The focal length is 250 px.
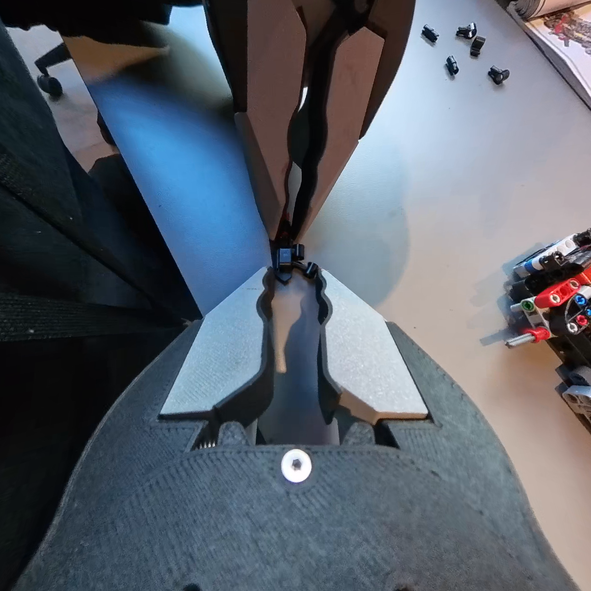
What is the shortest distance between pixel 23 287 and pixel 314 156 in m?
0.134

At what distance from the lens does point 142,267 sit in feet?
0.487

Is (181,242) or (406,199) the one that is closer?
(181,242)

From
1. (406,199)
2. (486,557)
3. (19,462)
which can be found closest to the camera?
(486,557)

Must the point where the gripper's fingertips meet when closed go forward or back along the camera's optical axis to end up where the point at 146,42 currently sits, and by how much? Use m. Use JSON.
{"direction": "forward", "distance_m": 0.044}

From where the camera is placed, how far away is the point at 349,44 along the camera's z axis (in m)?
0.109

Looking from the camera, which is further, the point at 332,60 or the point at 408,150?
the point at 408,150

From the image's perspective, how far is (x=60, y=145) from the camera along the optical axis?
0.395ft

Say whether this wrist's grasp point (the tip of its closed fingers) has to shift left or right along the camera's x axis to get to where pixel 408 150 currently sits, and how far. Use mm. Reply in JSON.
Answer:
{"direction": "right", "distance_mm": 86}

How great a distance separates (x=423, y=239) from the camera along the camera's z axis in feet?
0.553

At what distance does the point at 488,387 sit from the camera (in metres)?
0.145

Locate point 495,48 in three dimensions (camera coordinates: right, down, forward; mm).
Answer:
(183, -226, 227)

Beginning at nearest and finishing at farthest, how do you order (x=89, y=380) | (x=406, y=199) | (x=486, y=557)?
(x=486, y=557) → (x=89, y=380) → (x=406, y=199)

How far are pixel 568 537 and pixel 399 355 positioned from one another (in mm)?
157

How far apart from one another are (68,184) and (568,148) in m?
0.344

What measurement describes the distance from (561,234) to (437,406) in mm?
203

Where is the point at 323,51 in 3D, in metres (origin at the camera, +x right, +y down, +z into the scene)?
(0.013, -0.112, 0.114)

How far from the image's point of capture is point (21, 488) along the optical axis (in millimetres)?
82

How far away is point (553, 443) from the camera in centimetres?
13.9

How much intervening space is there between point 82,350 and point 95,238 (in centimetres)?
5.4

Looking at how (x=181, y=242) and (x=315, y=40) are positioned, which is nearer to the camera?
(x=315, y=40)

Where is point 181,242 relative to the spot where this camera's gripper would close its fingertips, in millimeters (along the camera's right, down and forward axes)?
(-71, -19, 2)

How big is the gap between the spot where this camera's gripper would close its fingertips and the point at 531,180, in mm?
198

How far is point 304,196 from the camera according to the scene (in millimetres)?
141

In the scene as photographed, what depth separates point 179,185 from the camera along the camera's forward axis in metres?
0.166

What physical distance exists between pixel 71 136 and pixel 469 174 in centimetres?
134.5

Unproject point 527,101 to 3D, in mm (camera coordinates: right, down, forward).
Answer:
(197, -165, 211)
